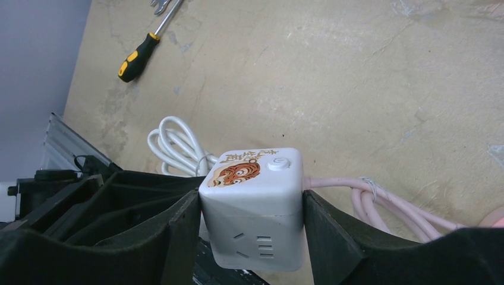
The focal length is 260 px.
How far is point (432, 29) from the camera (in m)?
0.253
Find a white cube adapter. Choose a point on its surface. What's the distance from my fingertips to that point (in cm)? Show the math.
Where the fingertips would meet: pixel (253, 191), depth: about 14.8 cm
White cube adapter: pixel (251, 188), depth: about 13.1 cm
Ahead = object depth - fingertip depth = 13.1 - 14.8 = -1.7 cm
Right of the fingertips: about -0.1 cm
Down from the fingertips: about -0.5 cm
Total distance = sqrt(ahead^2 + right^2 + down^2) = sqrt((-1.7)^2 + (-0.1)^2 + (-0.5)^2) = 1.8 cm
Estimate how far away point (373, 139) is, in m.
0.276
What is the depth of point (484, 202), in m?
0.229
